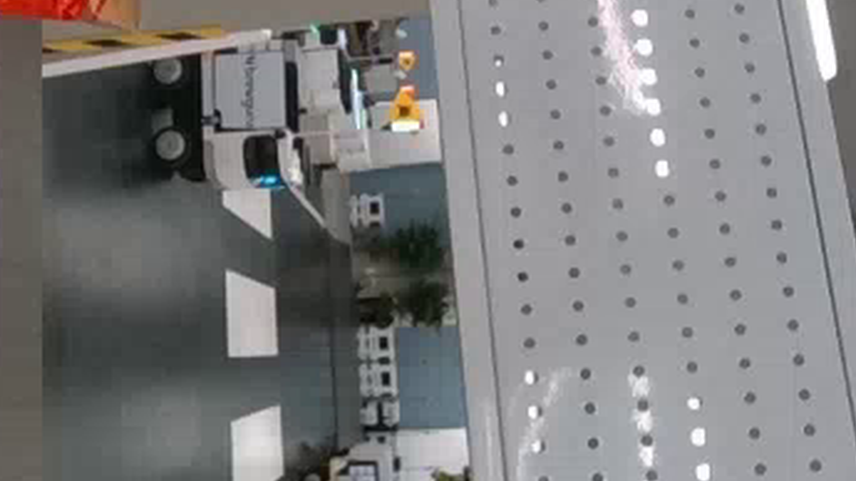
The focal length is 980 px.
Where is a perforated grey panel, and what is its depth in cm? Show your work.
Location: (653, 154)
Opposite edges: (444, 148), (829, 112)
Apparent span = √((829 − 444)² + (148 − 112)²) = 387 px
Physical span ≈ 19.2 cm
Distance from the camera = focal length × physical span / apparent span = 980 × 19.2 / 387 = 48.6 cm
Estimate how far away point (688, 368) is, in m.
0.467
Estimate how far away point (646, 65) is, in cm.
49.9
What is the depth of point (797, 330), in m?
0.464
